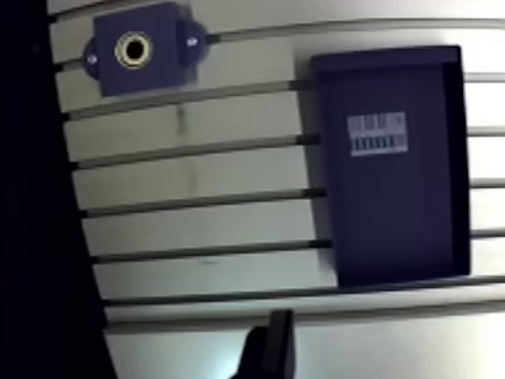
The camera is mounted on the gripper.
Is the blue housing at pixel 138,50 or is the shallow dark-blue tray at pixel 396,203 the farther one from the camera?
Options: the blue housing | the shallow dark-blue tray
the shallow dark-blue tray
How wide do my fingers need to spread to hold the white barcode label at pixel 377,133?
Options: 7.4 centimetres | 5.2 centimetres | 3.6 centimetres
3.6 centimetres
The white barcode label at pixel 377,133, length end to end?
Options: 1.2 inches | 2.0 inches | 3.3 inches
2.0 inches
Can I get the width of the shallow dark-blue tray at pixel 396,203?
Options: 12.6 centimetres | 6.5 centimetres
12.6 centimetres
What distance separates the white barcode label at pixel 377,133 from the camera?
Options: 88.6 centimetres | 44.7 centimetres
44.7 centimetres
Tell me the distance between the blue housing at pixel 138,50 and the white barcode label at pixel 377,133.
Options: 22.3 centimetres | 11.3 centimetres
22.3 centimetres
